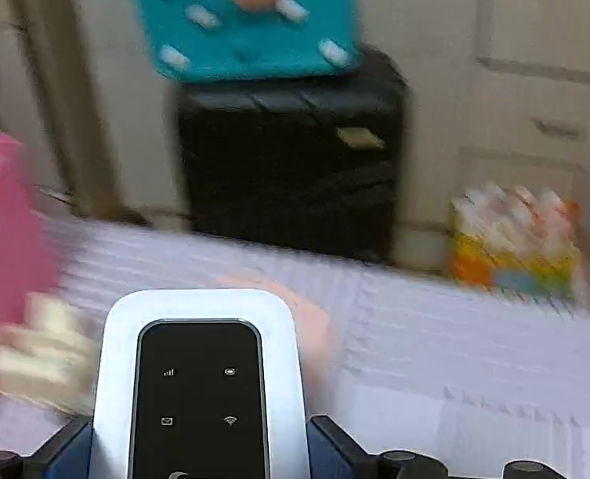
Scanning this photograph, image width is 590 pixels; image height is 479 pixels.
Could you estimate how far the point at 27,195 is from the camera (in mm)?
289

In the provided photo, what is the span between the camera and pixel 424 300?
0.339m

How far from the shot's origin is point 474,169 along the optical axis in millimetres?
1118

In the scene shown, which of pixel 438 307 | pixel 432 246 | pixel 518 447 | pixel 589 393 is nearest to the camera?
pixel 518 447

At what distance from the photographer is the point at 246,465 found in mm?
128

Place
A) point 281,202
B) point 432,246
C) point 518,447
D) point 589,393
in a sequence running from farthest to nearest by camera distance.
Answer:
point 432,246 > point 281,202 > point 589,393 > point 518,447

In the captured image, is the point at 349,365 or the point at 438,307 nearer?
the point at 349,365

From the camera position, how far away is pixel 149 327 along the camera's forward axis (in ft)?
0.475

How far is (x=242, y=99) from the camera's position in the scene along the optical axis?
2.696ft

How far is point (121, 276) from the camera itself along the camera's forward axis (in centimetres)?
34.8

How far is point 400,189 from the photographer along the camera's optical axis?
2.974 ft

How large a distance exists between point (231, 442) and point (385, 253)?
0.876 meters

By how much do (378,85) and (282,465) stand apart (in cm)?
76.9

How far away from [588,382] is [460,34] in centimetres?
78.4

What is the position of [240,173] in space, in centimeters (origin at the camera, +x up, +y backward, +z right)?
(10.1, -89.0, -8.1)

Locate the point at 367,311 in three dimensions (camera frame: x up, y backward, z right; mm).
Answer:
(-40, -331, 41)

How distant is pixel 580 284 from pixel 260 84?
73.7 centimetres

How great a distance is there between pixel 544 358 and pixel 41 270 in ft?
0.957

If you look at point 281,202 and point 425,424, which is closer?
point 425,424

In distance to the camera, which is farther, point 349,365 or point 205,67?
point 205,67

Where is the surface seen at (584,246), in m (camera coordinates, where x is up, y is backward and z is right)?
(0.001, -1.057, 0.577)

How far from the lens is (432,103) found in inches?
40.85

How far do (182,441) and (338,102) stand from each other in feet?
2.409
